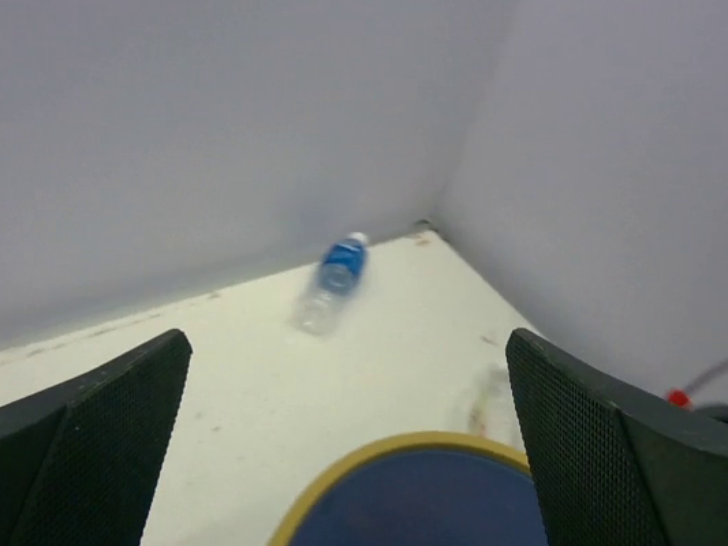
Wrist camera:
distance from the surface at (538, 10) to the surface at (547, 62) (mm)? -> 77 millimetres
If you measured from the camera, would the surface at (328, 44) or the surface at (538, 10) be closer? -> the surface at (328, 44)
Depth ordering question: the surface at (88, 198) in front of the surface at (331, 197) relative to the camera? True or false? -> true
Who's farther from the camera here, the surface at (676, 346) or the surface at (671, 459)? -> the surface at (676, 346)
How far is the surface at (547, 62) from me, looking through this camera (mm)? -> 812 millimetres
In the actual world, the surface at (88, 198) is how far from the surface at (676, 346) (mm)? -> 799 millimetres
